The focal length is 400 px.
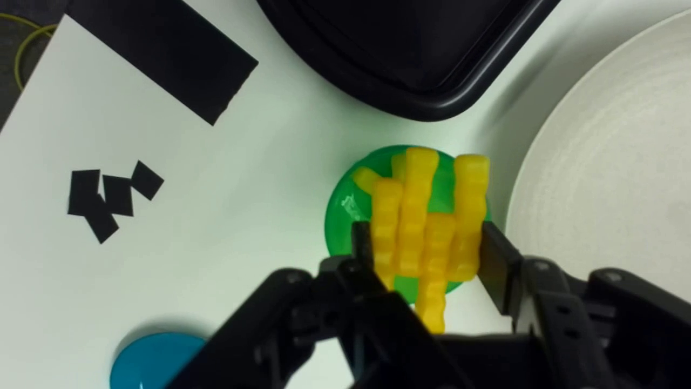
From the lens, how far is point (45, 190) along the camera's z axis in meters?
0.269

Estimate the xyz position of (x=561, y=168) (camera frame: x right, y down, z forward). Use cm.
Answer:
(13.5, -1.7, 25.1)

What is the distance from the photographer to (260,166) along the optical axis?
261 mm

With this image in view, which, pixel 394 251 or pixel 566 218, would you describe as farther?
pixel 566 218

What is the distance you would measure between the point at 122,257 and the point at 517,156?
279mm

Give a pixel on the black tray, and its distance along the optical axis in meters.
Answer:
(421,105), 0.220 meters

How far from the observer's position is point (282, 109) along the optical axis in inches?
9.91

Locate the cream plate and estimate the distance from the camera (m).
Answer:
(621, 162), 0.251 m

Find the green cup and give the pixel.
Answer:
(345, 227)

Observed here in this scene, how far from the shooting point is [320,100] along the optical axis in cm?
25.0

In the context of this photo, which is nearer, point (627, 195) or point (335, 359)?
point (627, 195)

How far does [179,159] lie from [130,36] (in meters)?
0.079

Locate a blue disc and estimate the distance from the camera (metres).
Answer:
(154, 359), 0.289 metres

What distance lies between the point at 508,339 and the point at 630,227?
0.727ft

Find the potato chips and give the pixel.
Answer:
(415,216)

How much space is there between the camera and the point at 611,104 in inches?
9.46

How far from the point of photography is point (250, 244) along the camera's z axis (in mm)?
275

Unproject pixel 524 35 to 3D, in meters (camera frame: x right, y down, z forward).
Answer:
(0.096, -0.087, 0.216)

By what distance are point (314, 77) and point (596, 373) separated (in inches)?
8.40

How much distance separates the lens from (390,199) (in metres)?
0.161

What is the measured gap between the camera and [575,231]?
0.262 metres
